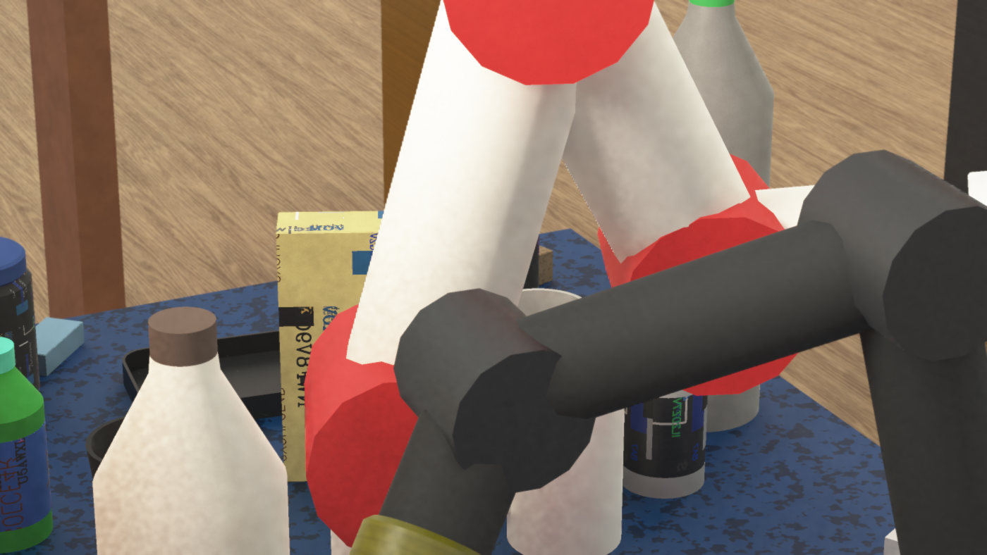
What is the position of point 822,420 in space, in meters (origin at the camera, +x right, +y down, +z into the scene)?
(0.229, 0.099, 1.703)

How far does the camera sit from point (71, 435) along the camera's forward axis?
1.68 metres

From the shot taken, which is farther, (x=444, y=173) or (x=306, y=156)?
(x=306, y=156)

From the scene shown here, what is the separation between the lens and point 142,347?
1814mm

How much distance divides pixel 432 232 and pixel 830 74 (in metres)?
3.55

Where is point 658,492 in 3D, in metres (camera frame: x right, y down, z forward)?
(0.107, 0.140, 1.592)

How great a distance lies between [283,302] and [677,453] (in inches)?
10.72

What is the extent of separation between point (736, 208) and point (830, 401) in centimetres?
209.0

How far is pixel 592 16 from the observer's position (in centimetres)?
114.6

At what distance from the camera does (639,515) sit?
5.156 ft

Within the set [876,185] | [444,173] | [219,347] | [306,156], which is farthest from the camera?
[306,156]

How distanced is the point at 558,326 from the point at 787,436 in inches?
27.16

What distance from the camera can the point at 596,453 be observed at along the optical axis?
4.890 feet

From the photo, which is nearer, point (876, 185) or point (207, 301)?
point (876, 185)

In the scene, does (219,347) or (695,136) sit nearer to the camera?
(695,136)

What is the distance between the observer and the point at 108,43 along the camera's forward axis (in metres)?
3.16

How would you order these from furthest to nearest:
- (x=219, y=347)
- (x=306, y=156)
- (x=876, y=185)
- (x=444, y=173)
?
(x=306, y=156) > (x=219, y=347) > (x=444, y=173) > (x=876, y=185)

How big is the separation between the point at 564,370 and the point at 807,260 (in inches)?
4.37

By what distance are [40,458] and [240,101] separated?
9.952ft

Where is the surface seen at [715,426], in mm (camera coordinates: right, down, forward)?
(153, 103, 1684)

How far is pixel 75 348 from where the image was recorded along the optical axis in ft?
5.93

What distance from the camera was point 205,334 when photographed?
1.07 m

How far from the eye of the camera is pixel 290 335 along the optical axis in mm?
1573
